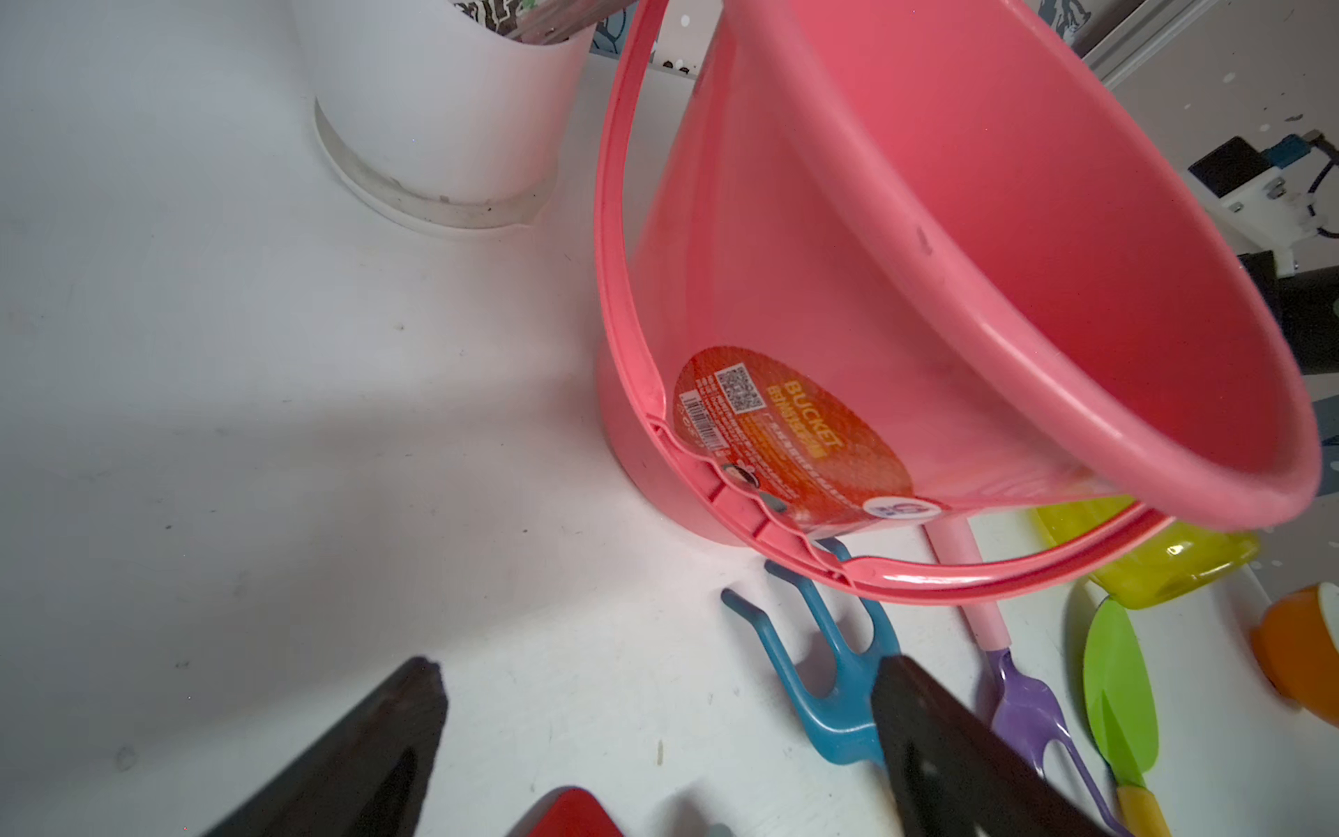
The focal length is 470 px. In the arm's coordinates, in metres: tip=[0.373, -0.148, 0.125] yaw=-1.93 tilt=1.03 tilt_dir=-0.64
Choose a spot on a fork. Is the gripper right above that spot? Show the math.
Fork: pixel (835, 695)
Where the gripper would land: (544, 678)
Offset right in the picture: about 0.130 m
Offset up in the picture: about -0.007 m
Picture right, in the arm's axes = (cos(yaw), sin(yaw)) = (cos(-1.93), sin(-1.93)) = (-0.352, -0.936)
Picture up, in the arm's axes = (-sin(yaw), cos(yaw)) = (0.936, -0.352)
Move = offset right * picture right + offset up * picture up = 0.130 * (-0.352, -0.936) + (-0.007) * (0.936, -0.352) = (-0.052, -0.119) m
Goal = tip + move = (0.373, -0.148) + (-0.052, -0.119) = (0.321, -0.267) m
Distance to move = sqrt((-0.052)^2 + (-0.119)^2) = 0.130 m
Lined up (within 0.02 m)? 0.130 >= 0.02, so no
